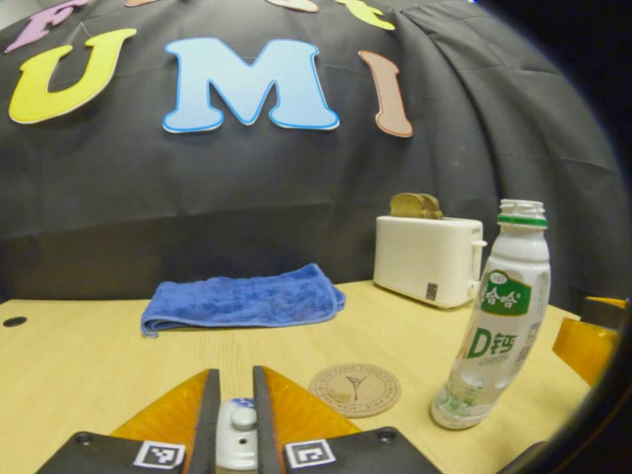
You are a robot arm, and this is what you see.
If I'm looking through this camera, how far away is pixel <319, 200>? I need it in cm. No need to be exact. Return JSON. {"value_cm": 59}
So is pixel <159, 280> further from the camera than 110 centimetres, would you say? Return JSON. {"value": false}
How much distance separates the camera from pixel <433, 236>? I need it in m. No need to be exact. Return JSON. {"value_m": 0.46}
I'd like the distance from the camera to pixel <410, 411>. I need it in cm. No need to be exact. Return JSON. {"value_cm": 20}
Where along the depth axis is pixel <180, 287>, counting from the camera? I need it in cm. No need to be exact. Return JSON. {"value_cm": 47}
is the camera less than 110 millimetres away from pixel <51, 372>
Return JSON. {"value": false}
